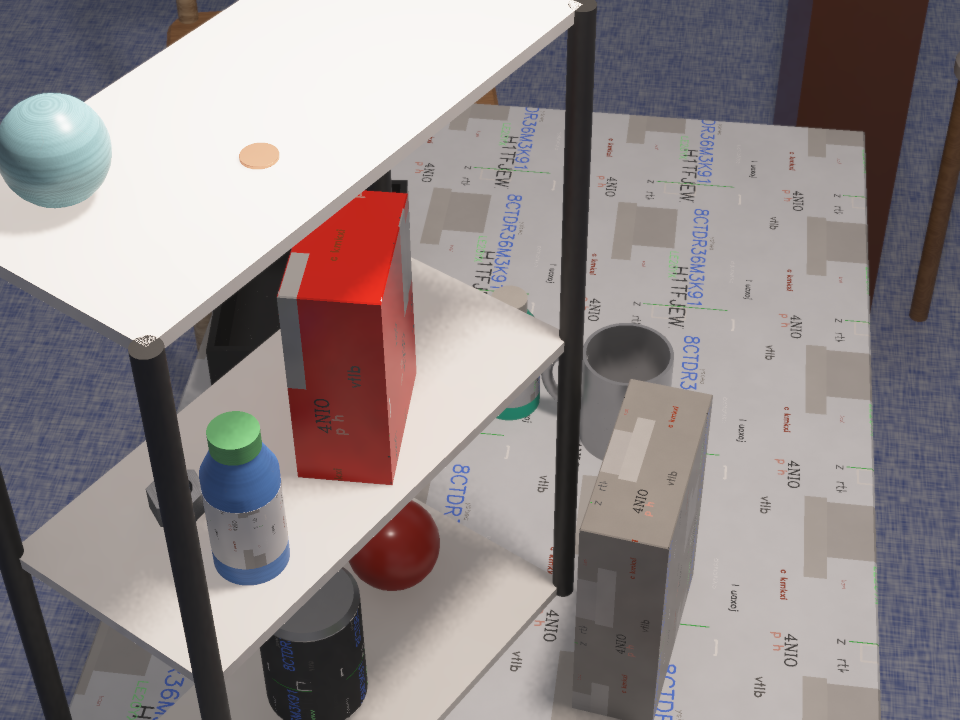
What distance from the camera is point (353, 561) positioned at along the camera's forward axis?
1.363 meters

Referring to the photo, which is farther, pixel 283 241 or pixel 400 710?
pixel 400 710

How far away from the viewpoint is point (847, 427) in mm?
1526

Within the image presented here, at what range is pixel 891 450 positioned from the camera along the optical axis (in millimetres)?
2537

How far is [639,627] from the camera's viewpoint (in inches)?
48.62

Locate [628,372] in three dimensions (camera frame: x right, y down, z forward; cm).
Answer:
(12.5, 1.1, 152.2)

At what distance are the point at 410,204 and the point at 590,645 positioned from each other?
2.022ft

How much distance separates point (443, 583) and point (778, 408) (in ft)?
1.134

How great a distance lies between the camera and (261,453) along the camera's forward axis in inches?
39.92

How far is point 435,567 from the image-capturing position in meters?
1.408

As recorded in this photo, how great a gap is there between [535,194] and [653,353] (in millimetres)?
320

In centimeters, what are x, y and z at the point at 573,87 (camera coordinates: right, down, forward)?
(5.5, -16.2, 106.9)

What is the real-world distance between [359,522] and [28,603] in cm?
21.0

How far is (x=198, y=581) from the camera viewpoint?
37.01 inches

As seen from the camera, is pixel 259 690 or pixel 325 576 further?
pixel 259 690

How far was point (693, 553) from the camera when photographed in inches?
54.09

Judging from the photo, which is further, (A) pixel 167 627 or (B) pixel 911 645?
(B) pixel 911 645
